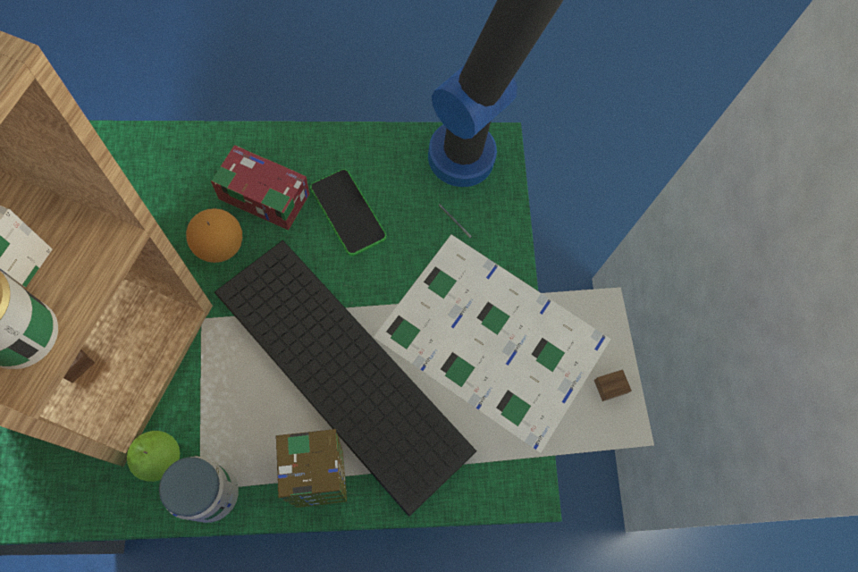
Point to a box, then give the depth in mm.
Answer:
[310, 468], 785 mm

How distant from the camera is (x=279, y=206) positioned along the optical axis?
41.30 inches

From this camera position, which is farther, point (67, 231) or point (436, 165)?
point (436, 165)

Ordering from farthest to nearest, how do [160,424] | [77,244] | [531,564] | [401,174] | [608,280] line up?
[608,280] → [531,564] → [401,174] → [160,424] → [77,244]

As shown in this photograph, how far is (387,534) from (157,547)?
53.9 centimetres

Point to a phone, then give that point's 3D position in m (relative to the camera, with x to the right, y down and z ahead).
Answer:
(348,212), at (-0.128, -0.117, 1.110)

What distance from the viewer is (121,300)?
102.4 centimetres

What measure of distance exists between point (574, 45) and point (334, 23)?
2.525 feet

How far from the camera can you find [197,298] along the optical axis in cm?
98.3

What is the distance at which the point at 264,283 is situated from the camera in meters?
1.049

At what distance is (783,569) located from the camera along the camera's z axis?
1.724m

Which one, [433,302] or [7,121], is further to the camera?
[433,302]

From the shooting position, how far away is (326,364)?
1.015m

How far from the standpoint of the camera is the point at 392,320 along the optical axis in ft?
3.478

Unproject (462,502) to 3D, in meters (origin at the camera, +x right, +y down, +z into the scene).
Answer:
(0.047, 0.302, 0.974)

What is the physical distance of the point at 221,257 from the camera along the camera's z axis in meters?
1.033

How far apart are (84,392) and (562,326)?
2.291 ft

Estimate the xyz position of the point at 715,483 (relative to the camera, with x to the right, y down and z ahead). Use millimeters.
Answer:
(520, 359, 1269)

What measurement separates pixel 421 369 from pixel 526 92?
4.547 feet
